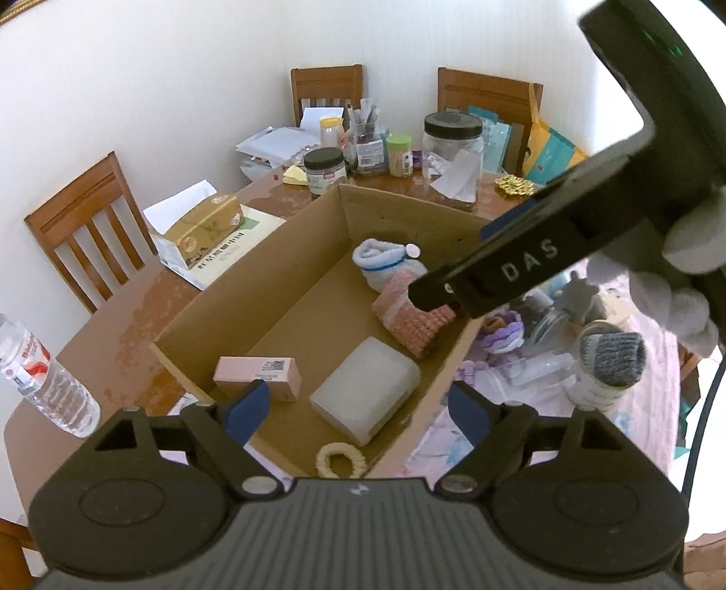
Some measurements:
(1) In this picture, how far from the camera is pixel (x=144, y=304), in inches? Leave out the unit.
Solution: 17.9
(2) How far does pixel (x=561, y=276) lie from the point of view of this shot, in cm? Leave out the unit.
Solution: 33.5
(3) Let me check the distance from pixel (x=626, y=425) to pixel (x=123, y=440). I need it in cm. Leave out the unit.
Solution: 39.0
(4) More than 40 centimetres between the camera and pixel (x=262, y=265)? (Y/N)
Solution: N
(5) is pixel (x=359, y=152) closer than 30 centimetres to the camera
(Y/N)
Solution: N
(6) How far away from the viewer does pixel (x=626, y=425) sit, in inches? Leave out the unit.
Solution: 9.7
